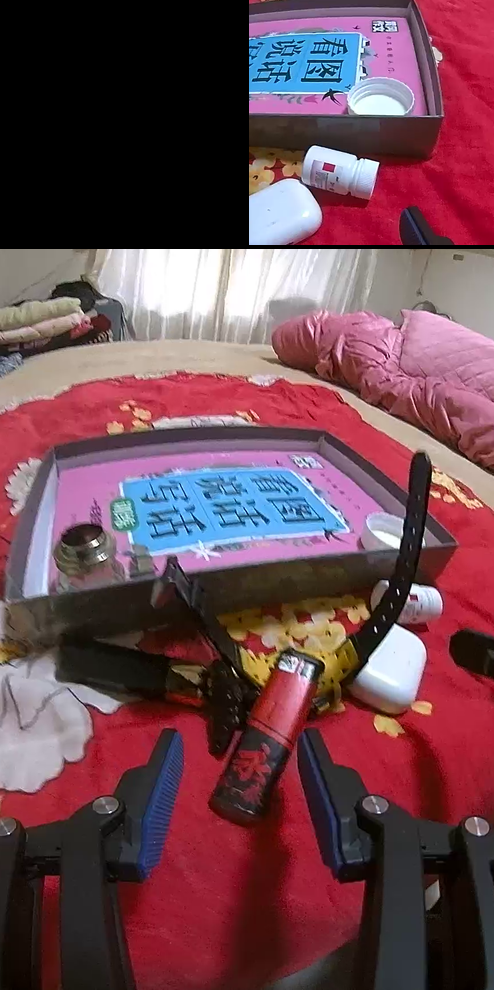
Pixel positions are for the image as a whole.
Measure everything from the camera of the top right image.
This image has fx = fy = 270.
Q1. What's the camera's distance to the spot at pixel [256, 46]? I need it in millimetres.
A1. 296 mm.

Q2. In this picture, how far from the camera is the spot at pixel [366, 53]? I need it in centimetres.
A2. 27.8 cm.

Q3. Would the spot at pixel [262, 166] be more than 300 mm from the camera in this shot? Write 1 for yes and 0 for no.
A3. 0

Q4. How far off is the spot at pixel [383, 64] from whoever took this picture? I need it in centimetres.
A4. 26.3 cm.

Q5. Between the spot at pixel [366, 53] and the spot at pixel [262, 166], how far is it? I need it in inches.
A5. 6.2 in.

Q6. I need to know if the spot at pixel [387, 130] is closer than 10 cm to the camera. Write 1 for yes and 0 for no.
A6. 0

